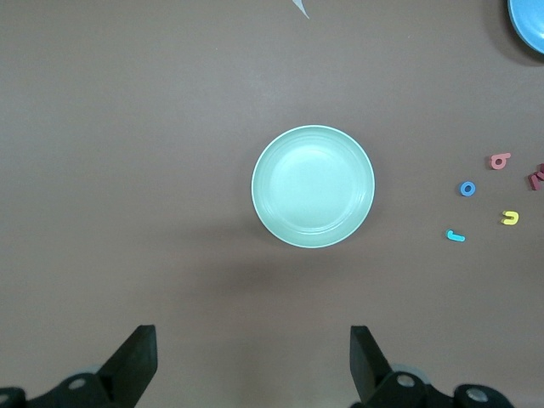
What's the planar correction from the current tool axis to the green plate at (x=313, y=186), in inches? Right 2.9 in, up 2.5 in.
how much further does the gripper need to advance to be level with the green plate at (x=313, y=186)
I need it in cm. ~39.1 cm.
